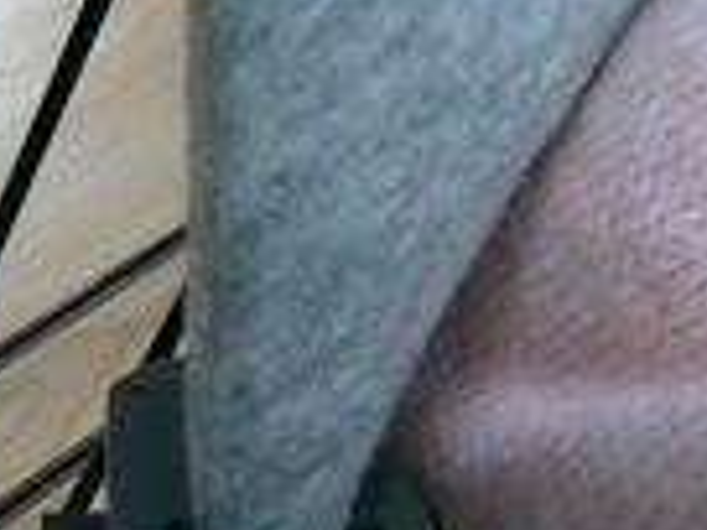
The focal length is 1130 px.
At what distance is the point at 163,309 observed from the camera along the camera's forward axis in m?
0.260

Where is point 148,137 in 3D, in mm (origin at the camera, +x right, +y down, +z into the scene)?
(-55, -34, 300)

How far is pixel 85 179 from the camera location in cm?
28.4

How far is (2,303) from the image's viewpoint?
0.818ft

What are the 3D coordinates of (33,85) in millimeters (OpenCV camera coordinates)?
(-87, -50, 305)

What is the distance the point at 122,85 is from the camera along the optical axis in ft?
1.028

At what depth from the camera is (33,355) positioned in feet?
0.793

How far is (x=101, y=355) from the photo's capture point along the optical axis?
24.6 centimetres

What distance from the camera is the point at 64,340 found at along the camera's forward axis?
24.7 centimetres

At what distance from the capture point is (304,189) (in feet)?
0.229

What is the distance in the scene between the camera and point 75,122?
0.298 meters

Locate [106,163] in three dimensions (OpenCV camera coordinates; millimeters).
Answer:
(-64, -27, 290)
